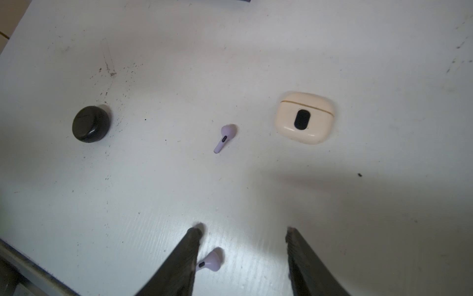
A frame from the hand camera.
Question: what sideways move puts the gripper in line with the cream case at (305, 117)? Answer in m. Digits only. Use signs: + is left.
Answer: -0.060

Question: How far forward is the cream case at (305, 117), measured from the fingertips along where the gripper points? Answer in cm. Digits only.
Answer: 8.9

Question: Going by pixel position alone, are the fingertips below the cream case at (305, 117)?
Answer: yes

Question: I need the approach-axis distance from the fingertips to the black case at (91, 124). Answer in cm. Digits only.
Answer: 14.6

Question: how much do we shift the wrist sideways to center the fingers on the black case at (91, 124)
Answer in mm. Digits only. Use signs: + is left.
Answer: 203

